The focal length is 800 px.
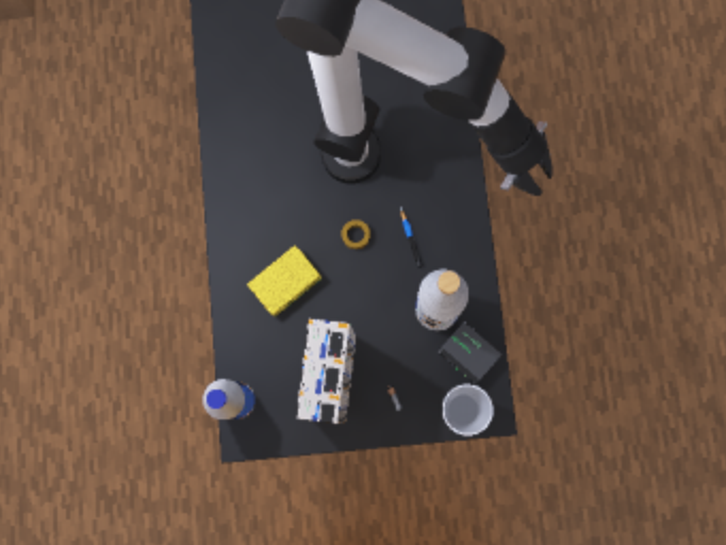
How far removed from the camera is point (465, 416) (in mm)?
1378

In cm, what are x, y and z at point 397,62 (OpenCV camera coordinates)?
(4.1, -25.4, 98.1)

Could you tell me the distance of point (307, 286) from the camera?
1.40 metres

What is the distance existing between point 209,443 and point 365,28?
1.40m

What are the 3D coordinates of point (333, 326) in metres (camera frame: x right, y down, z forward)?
(-0.045, 0.082, 1.204)

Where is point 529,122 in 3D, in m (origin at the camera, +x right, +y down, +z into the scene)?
(0.233, -0.210, 1.136)

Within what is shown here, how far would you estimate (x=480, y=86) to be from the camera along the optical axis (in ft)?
3.35

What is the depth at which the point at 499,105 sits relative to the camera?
1.07 m

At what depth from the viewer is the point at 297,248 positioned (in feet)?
4.62

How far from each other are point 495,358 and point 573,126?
40.30 inches

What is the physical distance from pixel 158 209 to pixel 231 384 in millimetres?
1024

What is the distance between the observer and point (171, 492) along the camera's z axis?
2.04 m

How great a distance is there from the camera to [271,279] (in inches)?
55.03

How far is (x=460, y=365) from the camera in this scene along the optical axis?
4.494 ft

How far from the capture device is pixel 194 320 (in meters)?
2.12
